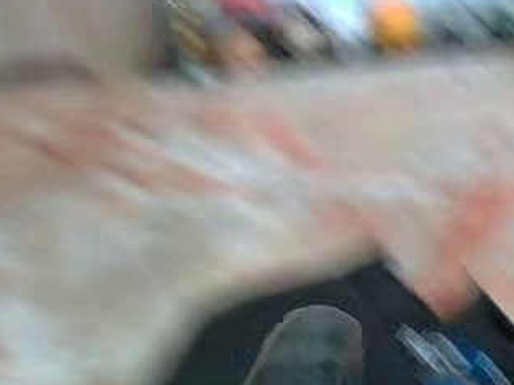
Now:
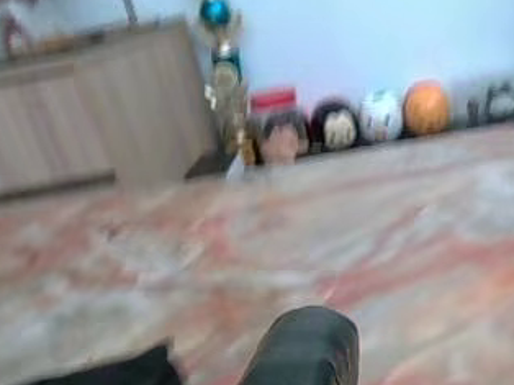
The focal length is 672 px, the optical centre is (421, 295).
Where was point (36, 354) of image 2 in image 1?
[163, 261]
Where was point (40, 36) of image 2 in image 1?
out of view
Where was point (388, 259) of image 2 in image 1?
out of view
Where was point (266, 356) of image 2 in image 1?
on the gripper
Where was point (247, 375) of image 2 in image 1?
on the gripper
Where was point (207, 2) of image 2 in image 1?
out of view
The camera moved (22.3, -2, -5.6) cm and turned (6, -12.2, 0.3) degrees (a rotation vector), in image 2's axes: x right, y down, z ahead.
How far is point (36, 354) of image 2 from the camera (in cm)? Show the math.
In image 1: (163, 261)
Lens distortion: small
With the camera's turn undone = (163, 261) rotated by (-6, 12.2, -0.3) degrees = (317, 333)
Shift in x = 317 - 36 = 281 px
Pixels from centre = 317 - 421 = -104 px
Depth = (focal length * move right - pixels from centre * move ahead) / shift = (672 * 22.3 - (-104) * (-5.6)) / 281 = (14985.6 - 582.4) / 281 = 14403.2 / 281 = 51.3 cm
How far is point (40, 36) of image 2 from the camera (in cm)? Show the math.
In image 1: out of view, so can't triangulate
Depth by eye ~ 117.8 cm
